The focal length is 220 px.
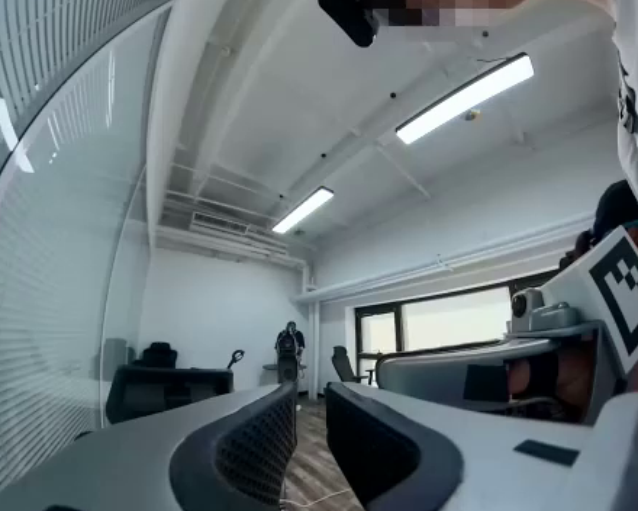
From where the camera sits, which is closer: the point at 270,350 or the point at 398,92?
the point at 398,92

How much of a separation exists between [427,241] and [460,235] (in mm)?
432

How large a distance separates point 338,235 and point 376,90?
2404 mm

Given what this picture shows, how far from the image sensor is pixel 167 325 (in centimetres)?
255.8

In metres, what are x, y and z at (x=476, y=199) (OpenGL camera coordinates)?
(1.893, 0.703, -2.325)

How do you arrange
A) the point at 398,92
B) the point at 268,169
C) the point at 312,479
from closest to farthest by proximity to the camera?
the point at 312,479 → the point at 398,92 → the point at 268,169

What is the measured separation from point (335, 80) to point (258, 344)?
12.034 feet

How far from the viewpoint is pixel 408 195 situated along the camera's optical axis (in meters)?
3.02

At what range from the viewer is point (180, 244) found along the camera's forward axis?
3.04 metres

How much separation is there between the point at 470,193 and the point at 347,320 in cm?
262.2

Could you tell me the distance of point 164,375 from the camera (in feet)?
1.31

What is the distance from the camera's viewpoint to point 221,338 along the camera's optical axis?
3.00 metres

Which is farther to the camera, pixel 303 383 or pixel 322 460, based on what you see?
pixel 303 383

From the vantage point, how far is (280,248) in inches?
150.40

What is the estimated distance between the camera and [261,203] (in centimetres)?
333.3

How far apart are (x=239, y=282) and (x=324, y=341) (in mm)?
1844

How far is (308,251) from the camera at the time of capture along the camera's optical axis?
429.7 cm

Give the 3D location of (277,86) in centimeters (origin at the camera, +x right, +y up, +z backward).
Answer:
(-38.0, 164.8, -184.3)

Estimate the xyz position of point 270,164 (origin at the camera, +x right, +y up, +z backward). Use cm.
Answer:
(-61.4, 117.6, -269.7)

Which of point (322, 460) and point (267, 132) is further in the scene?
point (267, 132)

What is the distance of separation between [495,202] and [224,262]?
391.1 centimetres

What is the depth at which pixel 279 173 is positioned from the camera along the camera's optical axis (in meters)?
2.83

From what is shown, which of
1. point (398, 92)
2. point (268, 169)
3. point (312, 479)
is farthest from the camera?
point (268, 169)
